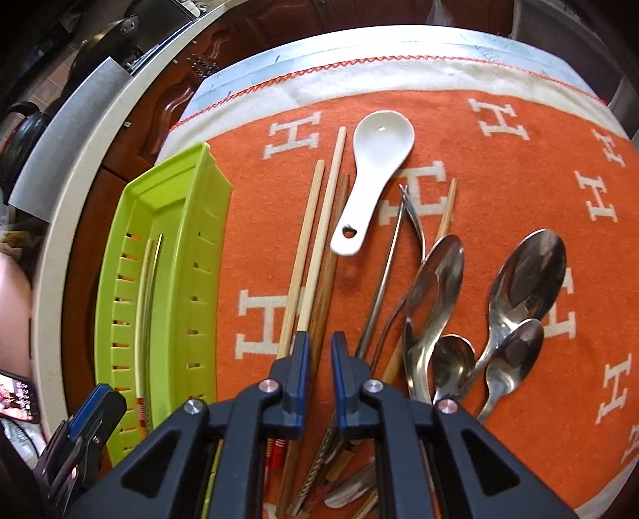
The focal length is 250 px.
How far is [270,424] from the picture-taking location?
2.56 inches

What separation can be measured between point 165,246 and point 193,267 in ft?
0.273

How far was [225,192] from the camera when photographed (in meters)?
0.168

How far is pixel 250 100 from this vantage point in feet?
0.688

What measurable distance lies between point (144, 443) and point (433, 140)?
0.704ft

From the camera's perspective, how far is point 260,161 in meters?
0.176

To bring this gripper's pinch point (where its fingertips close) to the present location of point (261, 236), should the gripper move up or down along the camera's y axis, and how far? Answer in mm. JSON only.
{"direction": "up", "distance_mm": 62}

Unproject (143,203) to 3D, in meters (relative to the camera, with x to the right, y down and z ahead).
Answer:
(-0.177, -0.071, 0.190)

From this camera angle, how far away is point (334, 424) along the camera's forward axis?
0.114 m

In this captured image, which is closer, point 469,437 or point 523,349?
point 469,437

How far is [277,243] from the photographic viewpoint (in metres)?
0.153

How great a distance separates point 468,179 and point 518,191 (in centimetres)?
3.8

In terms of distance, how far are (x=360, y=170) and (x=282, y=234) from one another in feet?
0.208

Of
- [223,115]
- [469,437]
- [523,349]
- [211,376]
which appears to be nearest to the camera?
[469,437]

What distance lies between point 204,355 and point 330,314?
84mm

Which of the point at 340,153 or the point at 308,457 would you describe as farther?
the point at 340,153

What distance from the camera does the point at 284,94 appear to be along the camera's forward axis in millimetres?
195

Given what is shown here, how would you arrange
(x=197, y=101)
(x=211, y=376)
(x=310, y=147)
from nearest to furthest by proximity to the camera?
(x=211, y=376), (x=310, y=147), (x=197, y=101)

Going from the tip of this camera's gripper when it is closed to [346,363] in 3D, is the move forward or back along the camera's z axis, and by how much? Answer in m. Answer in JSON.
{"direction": "back", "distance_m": 0.035}

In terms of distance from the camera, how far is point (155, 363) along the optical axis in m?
0.162

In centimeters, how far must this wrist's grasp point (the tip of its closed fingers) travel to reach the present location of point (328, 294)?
2.6

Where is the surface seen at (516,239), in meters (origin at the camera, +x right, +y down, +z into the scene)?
(0.117, -0.021, 0.109)

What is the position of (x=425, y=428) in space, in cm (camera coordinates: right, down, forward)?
(3.4, 5.0, 6.2)

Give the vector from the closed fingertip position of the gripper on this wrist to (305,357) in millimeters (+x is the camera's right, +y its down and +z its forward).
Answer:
(-8, -1, -29)

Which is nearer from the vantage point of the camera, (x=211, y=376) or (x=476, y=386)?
(x=476, y=386)

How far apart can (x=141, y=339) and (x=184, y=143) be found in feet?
0.721

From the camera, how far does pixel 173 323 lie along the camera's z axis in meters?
0.111
